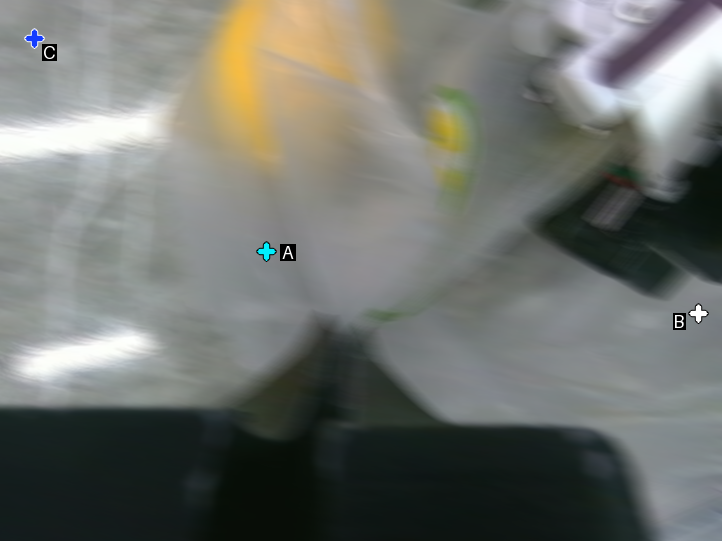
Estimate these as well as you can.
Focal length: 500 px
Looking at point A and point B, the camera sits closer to point A.
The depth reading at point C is 20.3 centimetres.
